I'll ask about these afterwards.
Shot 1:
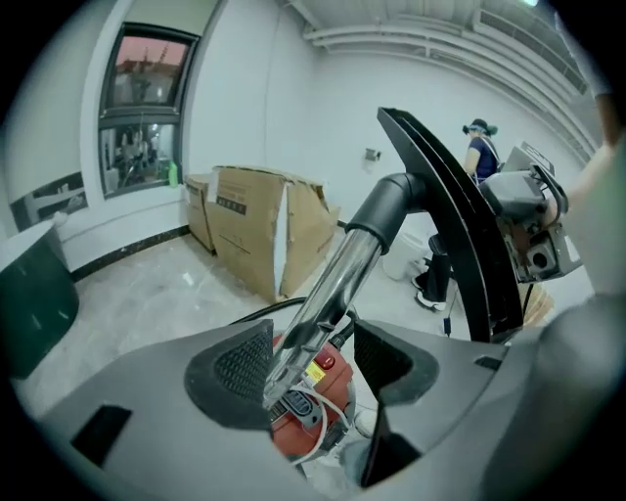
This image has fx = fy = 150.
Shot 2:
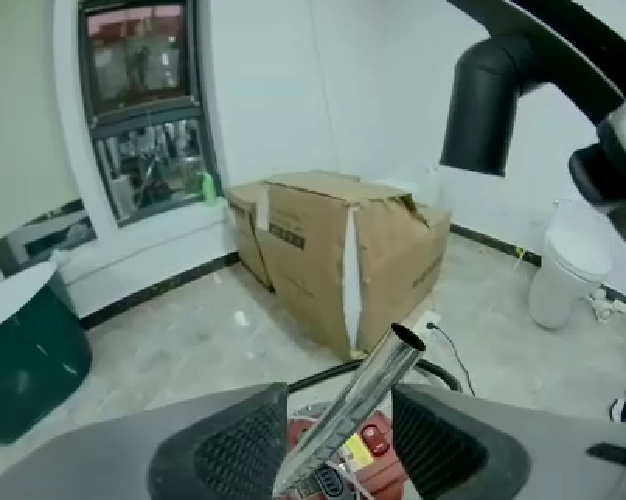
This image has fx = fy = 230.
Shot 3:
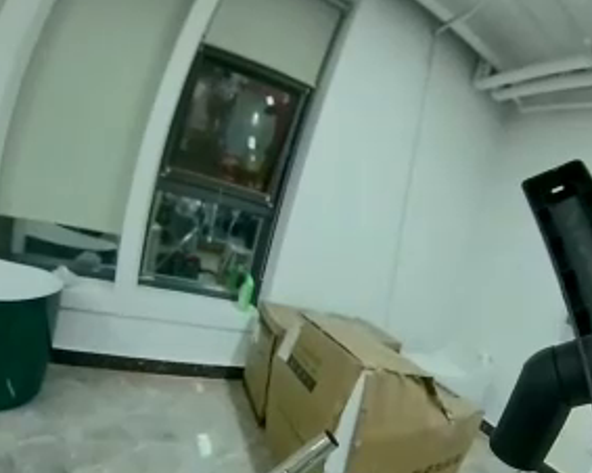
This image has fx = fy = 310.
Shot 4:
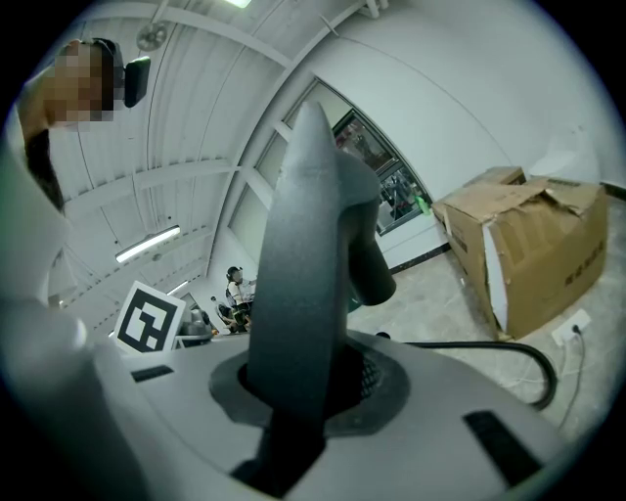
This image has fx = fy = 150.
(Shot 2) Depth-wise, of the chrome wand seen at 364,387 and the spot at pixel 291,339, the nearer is the chrome wand seen at 364,387.
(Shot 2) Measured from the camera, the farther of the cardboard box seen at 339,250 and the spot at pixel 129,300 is the spot at pixel 129,300.
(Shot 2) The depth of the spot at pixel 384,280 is 77.5 centimetres.
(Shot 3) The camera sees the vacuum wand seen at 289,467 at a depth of 34.4 centimetres.
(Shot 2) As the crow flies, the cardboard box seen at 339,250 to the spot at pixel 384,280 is 23.4 centimetres.
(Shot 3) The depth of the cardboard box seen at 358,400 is 80.7 centimetres.
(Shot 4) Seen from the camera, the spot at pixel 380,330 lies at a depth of 111.2 centimetres.
